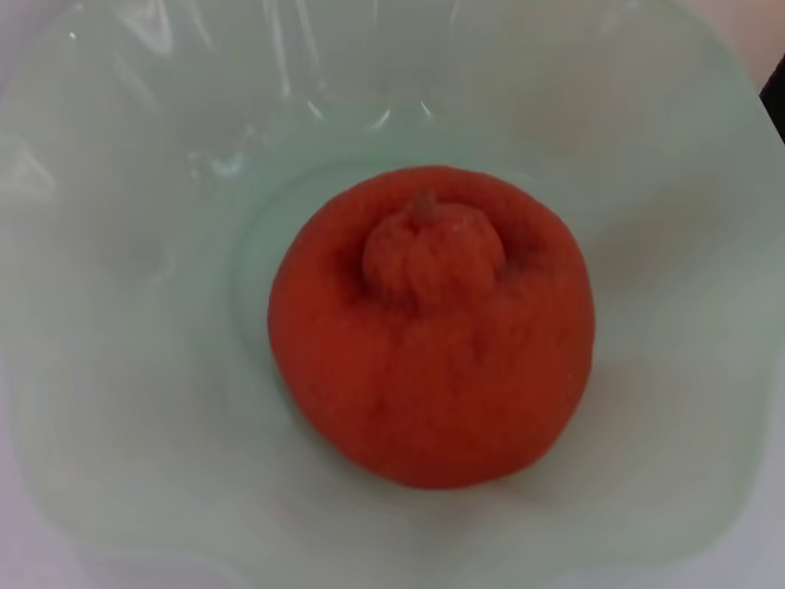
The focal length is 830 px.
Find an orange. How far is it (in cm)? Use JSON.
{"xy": [432, 324], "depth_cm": 19.0}
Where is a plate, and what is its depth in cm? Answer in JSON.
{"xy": [85, 272], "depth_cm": 23.9}
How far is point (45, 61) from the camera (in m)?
0.244
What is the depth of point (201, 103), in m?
0.271
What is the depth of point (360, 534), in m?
0.209
